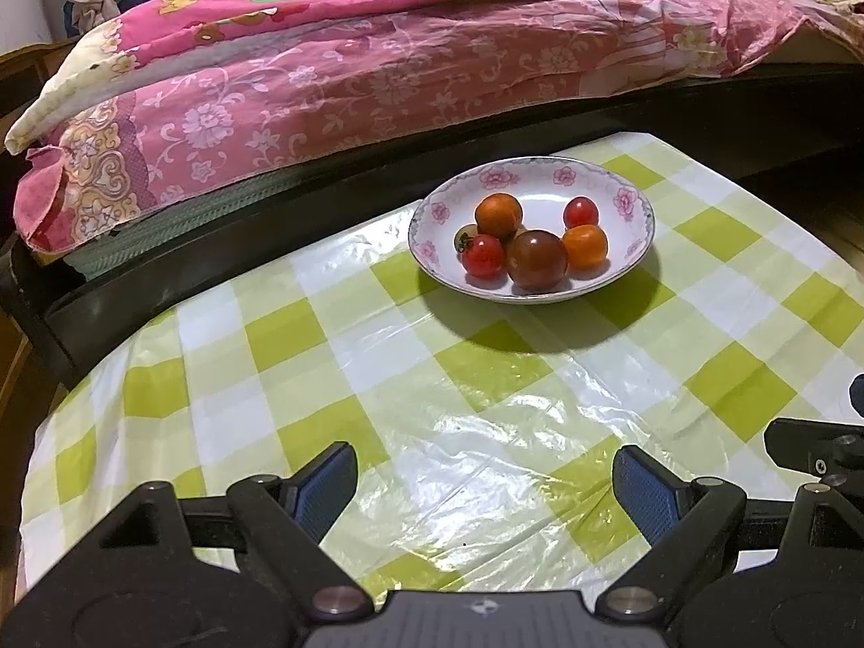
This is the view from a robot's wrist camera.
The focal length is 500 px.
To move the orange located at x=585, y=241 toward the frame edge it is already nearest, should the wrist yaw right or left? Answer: left
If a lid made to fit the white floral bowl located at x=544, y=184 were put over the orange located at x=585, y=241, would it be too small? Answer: no
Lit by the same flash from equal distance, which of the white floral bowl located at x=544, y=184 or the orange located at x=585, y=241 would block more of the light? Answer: the white floral bowl
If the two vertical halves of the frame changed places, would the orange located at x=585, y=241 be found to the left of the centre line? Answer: yes
